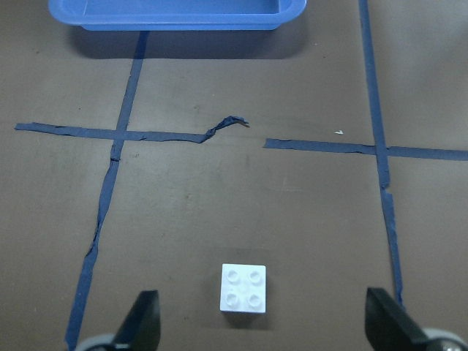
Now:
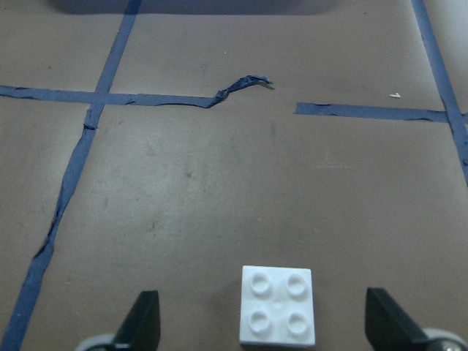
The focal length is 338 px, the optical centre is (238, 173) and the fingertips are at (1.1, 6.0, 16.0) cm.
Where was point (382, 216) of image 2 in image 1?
[319, 226]
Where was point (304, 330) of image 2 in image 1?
[259, 304]
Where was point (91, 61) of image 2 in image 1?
[110, 103]
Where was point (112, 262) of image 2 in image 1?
[138, 259]
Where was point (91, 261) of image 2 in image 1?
[124, 258]
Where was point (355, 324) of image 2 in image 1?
[293, 299]
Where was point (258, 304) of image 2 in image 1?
[231, 288]
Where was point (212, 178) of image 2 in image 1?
[203, 199]
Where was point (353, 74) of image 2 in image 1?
[309, 114]
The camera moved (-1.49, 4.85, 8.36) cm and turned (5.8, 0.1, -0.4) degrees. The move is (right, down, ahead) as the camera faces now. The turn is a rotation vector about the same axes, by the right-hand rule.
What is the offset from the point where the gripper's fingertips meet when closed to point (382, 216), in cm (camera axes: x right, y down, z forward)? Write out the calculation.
In image 1: (319, 226)
Lens distortion: small
Corrected for the turn = (319, 226) rotated by (-5.8, -0.1, 0.4) degrees = (320, 262)
Parallax in x = 320 - 382 = -62 px
Pixels from centre = 320 - 238 = 82 px
Depth = (focal length * move right - pixels from centre * move ahead) / parallax = (338 * (-1.49) - 82 * 8.36) / (-62) = (-503.62 - 685.52) / (-62) = -1189.14 / (-62) = 19.2 cm
Right of the camera = (x - centre x) * depth / focal length = (382 - 238) * 19.2 / 338 = 8.2 cm
Down from the camera = (y - centre y) * depth / focal length = (216 - 173) * 19.2 / 338 = 2.4 cm
Offset = (right, down, depth) - fingertips = (8.2, 2.4, 19.2) - (1.1, 6.0, 16.0) = (7.1, -3.6, 3.2) cm
If I closed now, would that point be between the fingertips? no
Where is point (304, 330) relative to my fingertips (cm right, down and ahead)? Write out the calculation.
In image 1: (259, 304)
Lens distortion: small
Corrected for the turn = (259, 304) rotated by (-5.8, -0.1, 0.4) degrees = (258, 345)
Parallax in x = 258 - 304 = -46 px
Pixels from centre = 258 - 238 = 20 px
Depth = (focal length * move right - pixels from centre * move ahead) / parallax = (338 * (-1.49) - 20 * 8.36) / (-46) = (-503.62 - 167.2) / (-46) = -670.82 / (-46) = 14.6 cm
Right of the camera = (x - centre x) * depth / focal length = (304 - 238) * 14.6 / 338 = 2.9 cm
Down from the camera = (y - centre y) * depth / focal length = (330 - 173) * 14.6 / 338 = 6.8 cm
Offset = (right, down, depth) - fingertips = (2.9, 6.8, 14.6) - (1.1, 6.0, 16.0) = (1.8, 0.8, -1.4) cm
If I closed now, would that point be between the fingertips? yes
